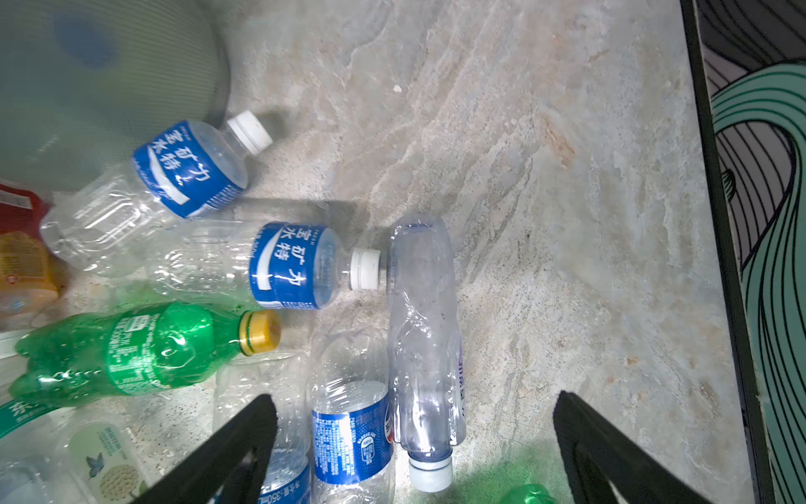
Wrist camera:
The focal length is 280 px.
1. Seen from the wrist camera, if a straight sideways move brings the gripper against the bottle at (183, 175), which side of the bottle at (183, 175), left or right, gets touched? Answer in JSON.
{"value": "right"}
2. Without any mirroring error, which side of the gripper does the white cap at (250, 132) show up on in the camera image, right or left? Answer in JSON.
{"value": "left"}
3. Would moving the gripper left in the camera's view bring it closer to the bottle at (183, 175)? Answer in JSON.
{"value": "yes"}
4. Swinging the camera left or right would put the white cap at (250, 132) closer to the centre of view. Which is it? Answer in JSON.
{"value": "left"}
